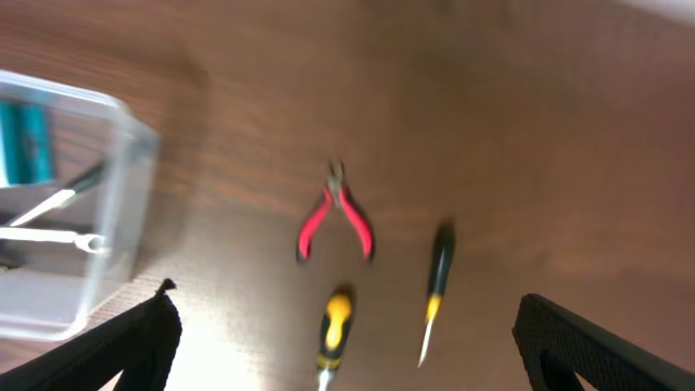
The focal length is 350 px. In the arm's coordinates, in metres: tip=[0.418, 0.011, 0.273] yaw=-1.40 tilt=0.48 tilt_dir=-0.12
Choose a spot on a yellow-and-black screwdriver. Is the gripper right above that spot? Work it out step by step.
Yellow-and-black screwdriver: pixel (333, 324)
Spot straight below the gripper: (306, 235)
Error right in the picture ≈ 0.027 m
Error up in the picture ≈ -0.086 m
Picture right, in the arm's axes = (cos(yaw), sin(yaw)) = (cos(-1.40), sin(-1.40)) = (0.170, -0.985)
Picture up, in the arm's axes = (-sin(yaw), cos(yaw)) = (0.985, 0.170)
Move = error right × picture right + error up × picture up = 0.027 × (0.170, -0.985) + (-0.086) × (0.985, 0.170) = (-0.080, -0.041) m
New position = tip + move = (0.418, 0.011) + (-0.080, -0.041) = (0.338, -0.030) m
Length of the move = √((-0.080)² + (-0.041)²) = 0.090 m
Lined up (within 0.02 m)? 0.090 ≥ 0.02, so no
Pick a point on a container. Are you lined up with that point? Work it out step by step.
Container: pixel (105, 231)
Spot straight below the gripper: (306, 235)
Error right in the picture ≈ -0.152 m
Error up in the picture ≈ 0.012 m
Picture right, in the arm's axes = (cos(yaw), sin(yaw)) = (cos(-1.40), sin(-1.40)) = (0.170, -0.985)
Picture up, in the arm's axes = (-sin(yaw), cos(yaw)) = (0.985, 0.170)
Move = error right × picture right + error up × picture up = -0.152 × (0.170, -0.985) + 0.012 × (0.985, 0.170) = (-0.014, 0.152) m
New position = tip + move = (0.418, 0.011) + (-0.014, 0.152) = (0.404, 0.163) m
Length of the move = √((-0.014)² + 0.152²) = 0.153 m
Lined up (within 0.02 m)? 0.153 ≥ 0.02, so no
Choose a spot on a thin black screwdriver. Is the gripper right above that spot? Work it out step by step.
Thin black screwdriver: pixel (436, 285)
Spot straight below the gripper: (306, 235)
Error right in the picture ≈ 0.139 m
Error up in the picture ≈ -0.053 m
Picture right, in the arm's axes = (cos(yaw), sin(yaw)) = (cos(-1.40), sin(-1.40)) = (0.170, -0.985)
Picture up, in the arm's axes = (-sin(yaw), cos(yaw)) = (0.985, 0.170)
Move = error right × picture right + error up × picture up = 0.139 × (0.170, -0.985) + (-0.053) × (0.985, 0.170) = (-0.029, -0.146) m
New position = tip + move = (0.418, 0.011) + (-0.029, -0.146) = (0.389, -0.135) m
Length of the move = √((-0.029)² + (-0.146)²) = 0.149 m
Lined up (within 0.02 m)? 0.149 ≥ 0.02, so no
